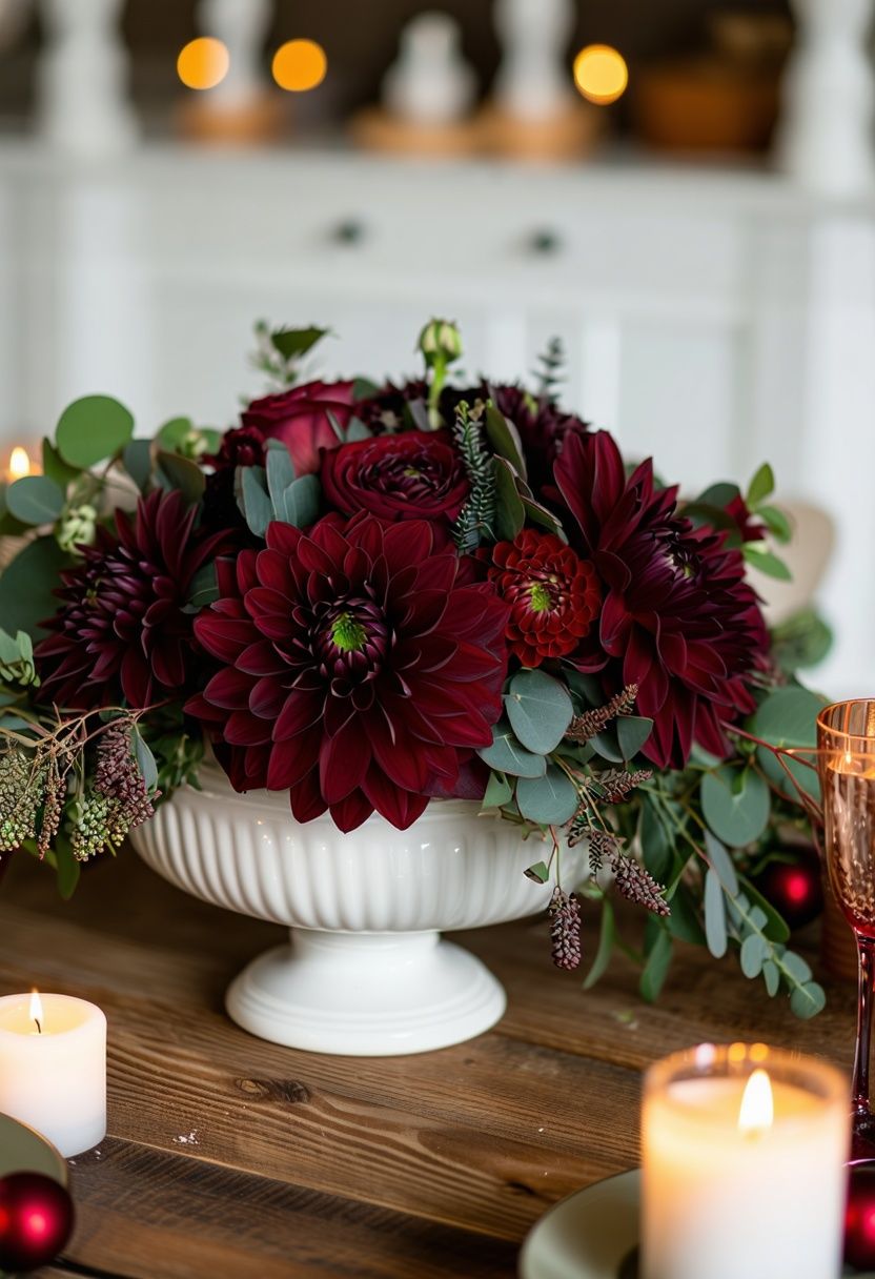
Does the red ornament ball at x=794, y=887 measure wider than 2.3cm across?
Yes
Tell me the distance between the white ceramic pedestal vase at x=354, y=916 and the red ornament ball at x=794, y=887.
Around 24.2cm
Along whichever side is longest, how long is the vase pedestal foot?
Around 12.6cm
